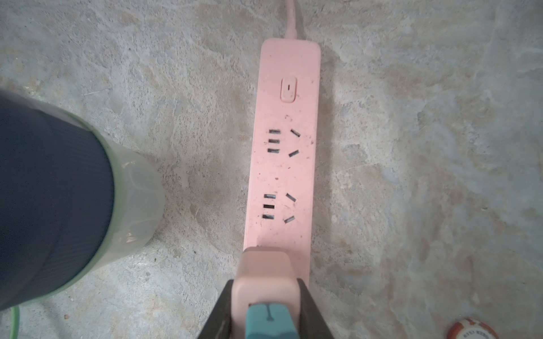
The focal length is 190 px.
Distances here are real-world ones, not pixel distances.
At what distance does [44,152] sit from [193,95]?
0.382 feet

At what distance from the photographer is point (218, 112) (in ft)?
0.546

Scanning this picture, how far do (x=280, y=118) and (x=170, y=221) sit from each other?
0.383 ft

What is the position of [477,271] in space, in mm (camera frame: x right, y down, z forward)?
(173, 69, 153)

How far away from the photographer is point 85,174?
0.274 feet

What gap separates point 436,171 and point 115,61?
29.7 cm

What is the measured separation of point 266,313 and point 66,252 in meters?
0.084

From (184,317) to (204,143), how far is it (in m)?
0.131

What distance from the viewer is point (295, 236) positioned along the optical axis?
0.415 feet

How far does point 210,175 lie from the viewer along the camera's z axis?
160 millimetres

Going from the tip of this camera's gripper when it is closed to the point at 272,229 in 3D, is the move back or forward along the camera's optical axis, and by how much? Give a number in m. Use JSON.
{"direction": "forward", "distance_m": 0.032}

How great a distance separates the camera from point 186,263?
15.3 centimetres

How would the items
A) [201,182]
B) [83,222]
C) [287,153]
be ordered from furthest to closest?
[201,182], [287,153], [83,222]

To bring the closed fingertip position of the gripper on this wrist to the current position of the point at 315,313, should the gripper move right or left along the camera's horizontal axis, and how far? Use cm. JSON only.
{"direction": "right", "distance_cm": 1.9}

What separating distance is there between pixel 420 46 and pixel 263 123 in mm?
167

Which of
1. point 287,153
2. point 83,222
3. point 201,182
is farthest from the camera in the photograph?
point 201,182

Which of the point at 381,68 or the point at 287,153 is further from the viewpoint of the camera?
the point at 381,68

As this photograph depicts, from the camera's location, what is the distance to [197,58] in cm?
17.2

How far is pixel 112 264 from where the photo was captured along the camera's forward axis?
153 millimetres

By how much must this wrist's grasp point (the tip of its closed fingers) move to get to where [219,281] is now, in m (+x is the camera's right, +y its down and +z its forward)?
(-0.035, 0.025, 0.056)

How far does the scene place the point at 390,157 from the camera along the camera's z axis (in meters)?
0.163

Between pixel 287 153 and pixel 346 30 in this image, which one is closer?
pixel 287 153

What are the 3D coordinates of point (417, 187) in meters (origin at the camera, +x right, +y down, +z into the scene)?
(0.131, 0.006, 0.160)

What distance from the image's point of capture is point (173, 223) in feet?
0.514

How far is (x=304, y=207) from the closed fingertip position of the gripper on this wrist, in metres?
0.055

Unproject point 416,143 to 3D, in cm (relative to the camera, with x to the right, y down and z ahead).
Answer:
(13.3, -3.0, 16.4)
